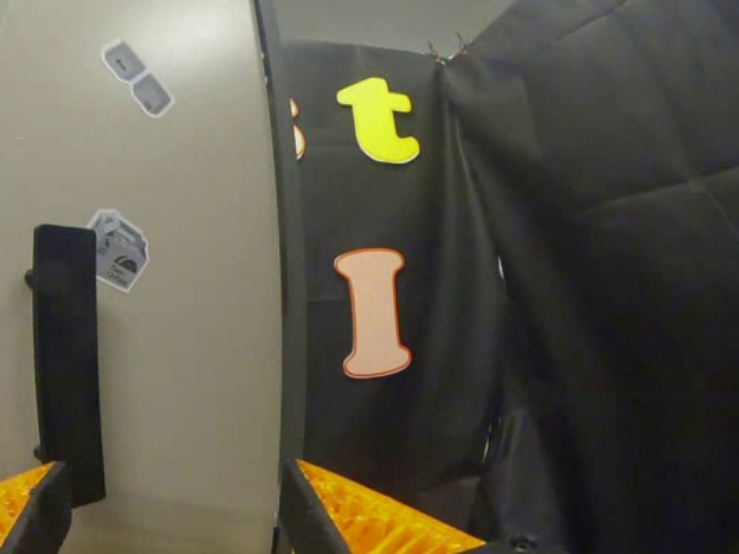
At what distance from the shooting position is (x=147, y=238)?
0.961ft

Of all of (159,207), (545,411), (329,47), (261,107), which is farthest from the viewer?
(329,47)

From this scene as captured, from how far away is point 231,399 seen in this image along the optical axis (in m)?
0.336

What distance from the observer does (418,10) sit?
1211 mm

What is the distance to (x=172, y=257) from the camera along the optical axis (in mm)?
307

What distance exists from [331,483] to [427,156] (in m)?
1.069

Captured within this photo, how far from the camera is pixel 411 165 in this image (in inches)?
42.61

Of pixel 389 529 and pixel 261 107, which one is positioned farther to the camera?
pixel 261 107

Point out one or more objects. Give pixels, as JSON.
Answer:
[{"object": "black handle", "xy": [67, 365]}]

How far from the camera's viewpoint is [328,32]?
3.742 feet

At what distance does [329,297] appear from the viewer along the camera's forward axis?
954mm

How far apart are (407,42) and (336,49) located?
230 mm

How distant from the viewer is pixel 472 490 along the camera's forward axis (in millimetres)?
985

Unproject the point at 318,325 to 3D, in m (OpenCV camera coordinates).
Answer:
(-0.105, 0.115, 0.936)

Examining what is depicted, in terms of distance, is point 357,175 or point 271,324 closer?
point 271,324

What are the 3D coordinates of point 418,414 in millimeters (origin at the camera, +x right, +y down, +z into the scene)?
(135, 347, 995)

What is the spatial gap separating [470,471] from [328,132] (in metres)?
0.979

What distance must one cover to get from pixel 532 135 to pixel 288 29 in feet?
2.486
